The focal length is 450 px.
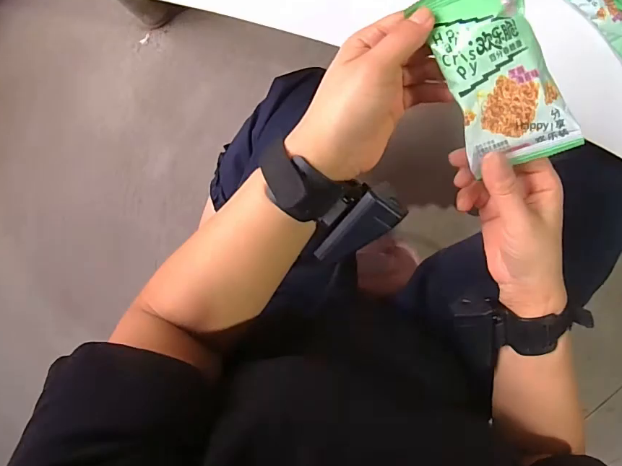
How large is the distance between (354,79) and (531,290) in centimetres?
20.0

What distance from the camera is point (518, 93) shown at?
249 millimetres

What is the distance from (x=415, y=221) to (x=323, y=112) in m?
0.615

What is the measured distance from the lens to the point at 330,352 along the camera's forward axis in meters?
0.380

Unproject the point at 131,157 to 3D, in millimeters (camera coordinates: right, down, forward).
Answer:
(-385, -151, 881)

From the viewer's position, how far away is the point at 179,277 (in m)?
0.309

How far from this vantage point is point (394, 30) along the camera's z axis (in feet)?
0.850

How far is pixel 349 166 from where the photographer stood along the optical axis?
0.288 m

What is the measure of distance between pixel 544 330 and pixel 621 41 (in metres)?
0.361

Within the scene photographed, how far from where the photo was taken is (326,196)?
291mm

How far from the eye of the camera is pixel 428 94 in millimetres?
311

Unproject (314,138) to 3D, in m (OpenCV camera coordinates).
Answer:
(0.002, -0.059, 0.273)

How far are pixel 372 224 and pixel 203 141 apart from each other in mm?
656

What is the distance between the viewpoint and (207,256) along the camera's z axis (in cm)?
30.4

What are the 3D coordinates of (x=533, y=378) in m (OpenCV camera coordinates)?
(0.177, 0.123, 0.317)

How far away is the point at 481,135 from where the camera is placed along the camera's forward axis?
27.4 cm
